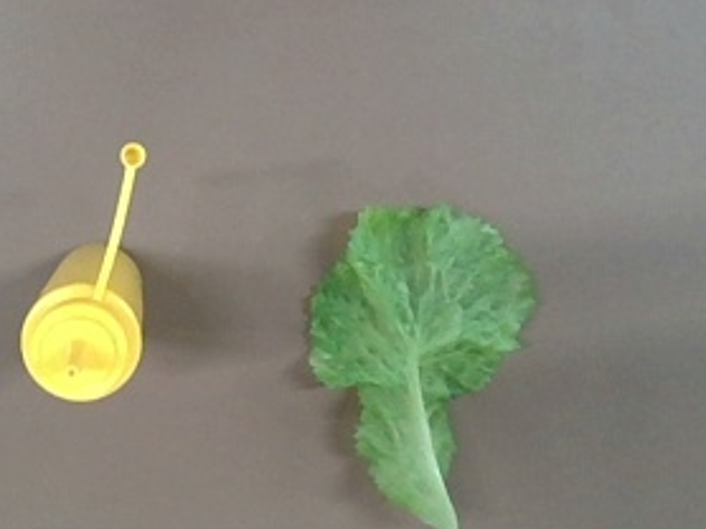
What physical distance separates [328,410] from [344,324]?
0.050 metres

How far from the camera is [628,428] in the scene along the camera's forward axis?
23.04 inches

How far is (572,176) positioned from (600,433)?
145 mm

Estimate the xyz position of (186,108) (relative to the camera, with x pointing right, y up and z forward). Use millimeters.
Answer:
(-88, 83, 512)

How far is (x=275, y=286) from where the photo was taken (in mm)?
536

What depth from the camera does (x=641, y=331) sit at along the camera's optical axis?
578 millimetres

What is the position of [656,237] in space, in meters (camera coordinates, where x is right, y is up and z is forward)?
(0.165, 0.016, 0.572)

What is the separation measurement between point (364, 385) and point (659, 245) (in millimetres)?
182

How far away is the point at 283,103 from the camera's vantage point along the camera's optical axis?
1.713ft

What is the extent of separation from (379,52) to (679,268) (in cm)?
20.6

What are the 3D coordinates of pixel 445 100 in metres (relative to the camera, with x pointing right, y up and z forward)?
(0.049, 0.089, 0.538)

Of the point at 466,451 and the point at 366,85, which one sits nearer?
the point at 366,85

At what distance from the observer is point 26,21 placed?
49.0cm

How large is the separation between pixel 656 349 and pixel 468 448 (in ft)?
0.388

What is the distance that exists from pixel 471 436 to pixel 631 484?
0.318 ft

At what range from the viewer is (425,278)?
1.751 feet

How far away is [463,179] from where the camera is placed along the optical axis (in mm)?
547

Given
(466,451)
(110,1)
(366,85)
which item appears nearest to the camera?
(110,1)

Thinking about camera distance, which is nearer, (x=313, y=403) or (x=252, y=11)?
(x=252, y=11)

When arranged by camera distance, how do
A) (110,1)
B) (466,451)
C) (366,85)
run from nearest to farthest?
(110,1) → (366,85) → (466,451)

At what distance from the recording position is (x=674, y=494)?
596mm

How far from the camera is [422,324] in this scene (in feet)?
1.744
